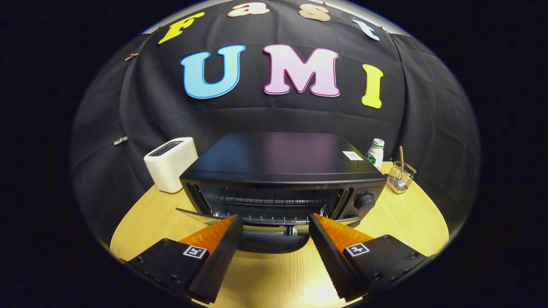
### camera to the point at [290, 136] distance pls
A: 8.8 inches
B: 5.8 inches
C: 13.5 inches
C

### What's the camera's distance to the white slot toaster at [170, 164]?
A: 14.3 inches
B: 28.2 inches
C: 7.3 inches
A

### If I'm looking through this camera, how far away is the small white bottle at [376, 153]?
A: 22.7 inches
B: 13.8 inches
B

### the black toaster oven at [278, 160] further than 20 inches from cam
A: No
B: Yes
A

